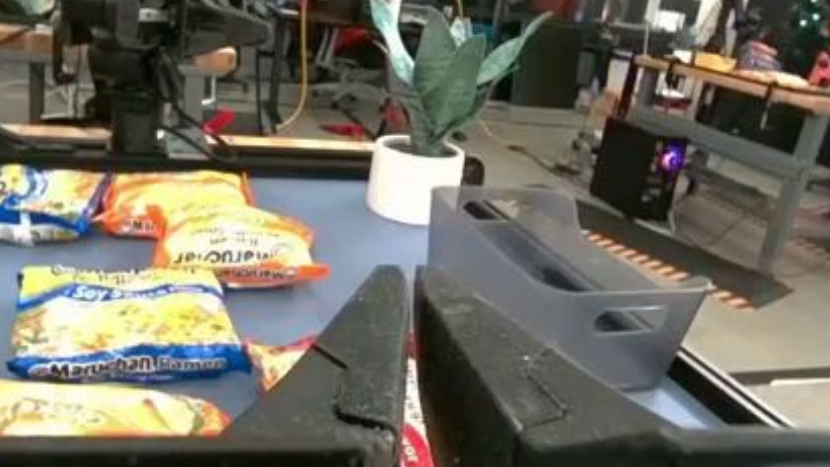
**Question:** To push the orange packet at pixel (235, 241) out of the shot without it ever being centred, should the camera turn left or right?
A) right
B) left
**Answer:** A

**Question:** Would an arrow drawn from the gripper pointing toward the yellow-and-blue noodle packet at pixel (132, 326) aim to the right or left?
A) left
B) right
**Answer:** A

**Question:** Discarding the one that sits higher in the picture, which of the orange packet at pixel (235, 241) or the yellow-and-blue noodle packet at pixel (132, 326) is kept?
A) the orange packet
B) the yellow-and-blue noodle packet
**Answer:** B

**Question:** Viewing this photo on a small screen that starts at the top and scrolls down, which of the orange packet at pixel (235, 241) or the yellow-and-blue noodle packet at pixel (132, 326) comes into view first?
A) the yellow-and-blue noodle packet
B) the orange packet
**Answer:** B

